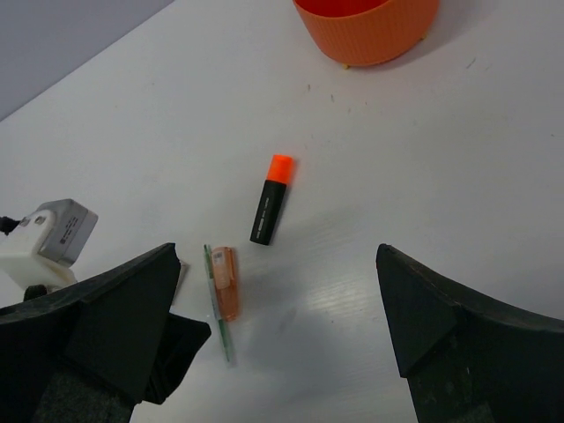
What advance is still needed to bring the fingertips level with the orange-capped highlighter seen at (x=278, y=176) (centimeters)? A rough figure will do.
20
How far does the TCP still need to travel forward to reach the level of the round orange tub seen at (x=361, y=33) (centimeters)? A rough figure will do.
26
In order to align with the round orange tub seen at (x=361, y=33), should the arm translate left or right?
right
